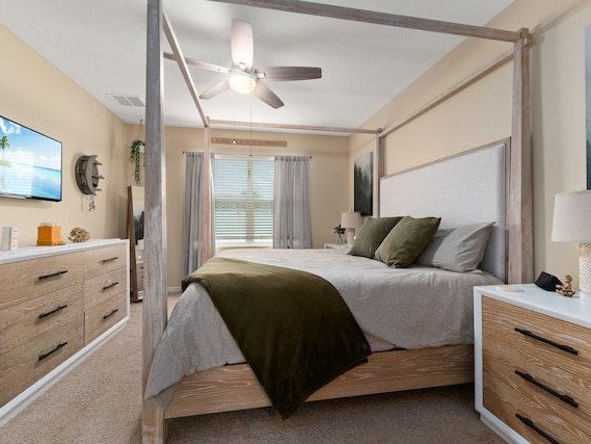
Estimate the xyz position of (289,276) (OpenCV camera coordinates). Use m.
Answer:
(-0.04, 0.31, 1.69)

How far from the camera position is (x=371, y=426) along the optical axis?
5.10ft

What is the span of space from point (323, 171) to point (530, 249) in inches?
137

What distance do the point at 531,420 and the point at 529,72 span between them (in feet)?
6.41

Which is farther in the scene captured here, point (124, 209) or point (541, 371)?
point (124, 209)

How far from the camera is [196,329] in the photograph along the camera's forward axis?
4.71ft

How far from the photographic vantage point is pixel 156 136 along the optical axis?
1.42 m

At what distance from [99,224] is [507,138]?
4.35 meters

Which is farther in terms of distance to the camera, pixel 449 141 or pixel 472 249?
pixel 449 141

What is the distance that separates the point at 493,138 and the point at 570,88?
533 mm

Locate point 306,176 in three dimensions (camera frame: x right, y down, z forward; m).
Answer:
(0.19, -0.75, 4.86)

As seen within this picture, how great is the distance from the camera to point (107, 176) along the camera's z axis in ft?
13.0

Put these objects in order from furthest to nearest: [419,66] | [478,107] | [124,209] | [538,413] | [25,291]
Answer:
[124,209] → [419,66] → [478,107] → [25,291] → [538,413]

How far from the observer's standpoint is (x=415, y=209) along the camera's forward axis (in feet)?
9.68

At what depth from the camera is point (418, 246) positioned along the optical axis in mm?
2177

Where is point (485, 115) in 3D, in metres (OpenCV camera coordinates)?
(1.43, -0.79, 2.22)

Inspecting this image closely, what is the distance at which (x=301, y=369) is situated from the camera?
1.49m

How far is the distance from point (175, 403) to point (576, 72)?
2716 mm

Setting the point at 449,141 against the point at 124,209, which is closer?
the point at 449,141

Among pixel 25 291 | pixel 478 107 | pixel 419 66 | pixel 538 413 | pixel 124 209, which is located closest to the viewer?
pixel 538 413

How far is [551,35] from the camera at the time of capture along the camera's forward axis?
5.75ft

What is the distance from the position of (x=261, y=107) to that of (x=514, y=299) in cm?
336

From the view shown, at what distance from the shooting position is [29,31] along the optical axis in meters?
2.32
